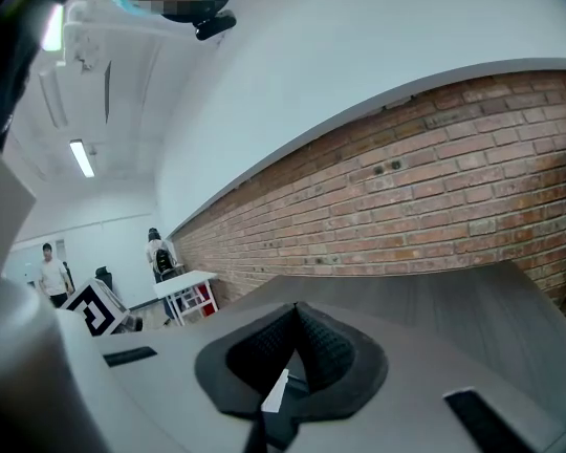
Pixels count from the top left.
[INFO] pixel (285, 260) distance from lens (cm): 97.1
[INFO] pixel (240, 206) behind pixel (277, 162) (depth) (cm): 32.0
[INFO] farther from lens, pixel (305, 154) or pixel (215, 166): pixel (215, 166)
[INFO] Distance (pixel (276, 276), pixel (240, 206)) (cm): 57.8
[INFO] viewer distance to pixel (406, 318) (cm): 32.2
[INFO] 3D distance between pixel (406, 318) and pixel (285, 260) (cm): 72.2
